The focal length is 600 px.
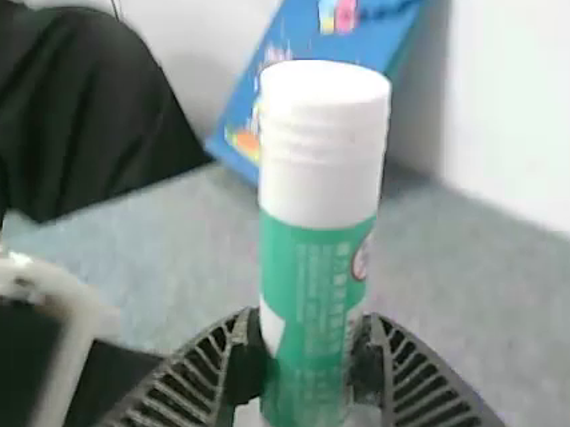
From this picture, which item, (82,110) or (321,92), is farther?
(82,110)

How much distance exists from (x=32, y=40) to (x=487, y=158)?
2.161ft

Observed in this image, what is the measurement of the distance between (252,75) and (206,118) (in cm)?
41.6

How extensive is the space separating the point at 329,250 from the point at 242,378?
3.1cm

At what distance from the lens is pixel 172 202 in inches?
25.44

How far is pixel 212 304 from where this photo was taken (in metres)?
0.486

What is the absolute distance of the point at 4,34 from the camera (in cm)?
93.2

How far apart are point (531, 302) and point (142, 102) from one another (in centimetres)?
54.6

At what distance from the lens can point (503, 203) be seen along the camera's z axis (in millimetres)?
568

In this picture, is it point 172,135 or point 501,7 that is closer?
point 501,7

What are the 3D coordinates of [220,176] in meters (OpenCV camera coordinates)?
(-0.072, -0.041, 0.690)

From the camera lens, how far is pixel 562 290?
1.489 ft

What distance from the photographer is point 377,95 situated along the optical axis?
0.324ft

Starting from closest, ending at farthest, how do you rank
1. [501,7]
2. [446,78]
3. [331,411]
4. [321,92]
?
[321,92] < [331,411] < [501,7] < [446,78]

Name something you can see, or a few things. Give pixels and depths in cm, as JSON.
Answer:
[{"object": "blue box", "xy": [334, 22], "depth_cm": 60.8}]

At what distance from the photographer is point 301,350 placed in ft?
0.397

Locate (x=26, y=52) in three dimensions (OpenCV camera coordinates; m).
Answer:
(-0.360, -0.225, 0.891)

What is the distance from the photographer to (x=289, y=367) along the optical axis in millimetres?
124
